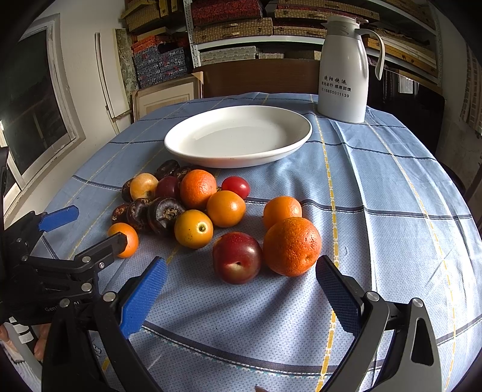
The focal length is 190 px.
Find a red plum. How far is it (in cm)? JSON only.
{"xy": [237, 256], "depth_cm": 12.8}
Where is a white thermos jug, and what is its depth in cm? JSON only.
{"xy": [345, 69], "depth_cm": 30.0}
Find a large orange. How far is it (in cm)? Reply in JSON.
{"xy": [292, 246], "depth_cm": 12.3}
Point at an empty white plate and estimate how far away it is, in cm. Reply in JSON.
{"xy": [301, 141], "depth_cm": 23.6}
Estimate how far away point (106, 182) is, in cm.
29.1
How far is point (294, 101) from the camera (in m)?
0.525
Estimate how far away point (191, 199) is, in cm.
18.5
